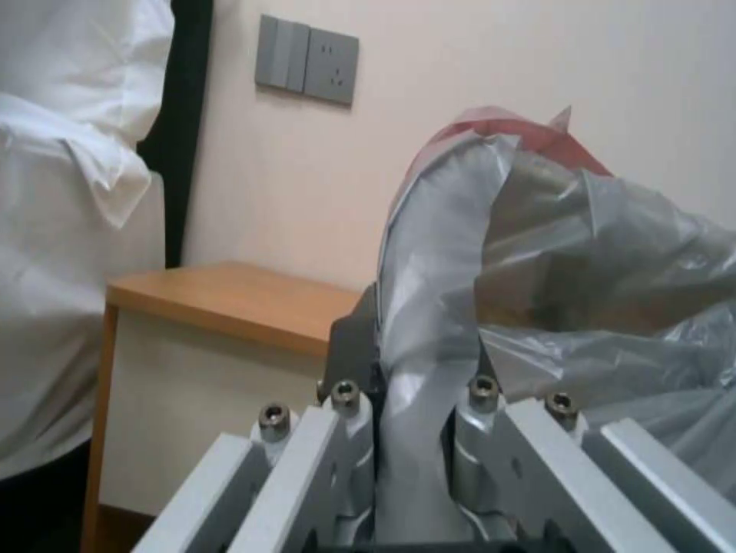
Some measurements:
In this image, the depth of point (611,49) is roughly 597mm.
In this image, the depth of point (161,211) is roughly 562mm.
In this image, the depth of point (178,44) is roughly 589mm.
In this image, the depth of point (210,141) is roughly 652mm.
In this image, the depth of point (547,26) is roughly 601mm.
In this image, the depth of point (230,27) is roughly 642mm.
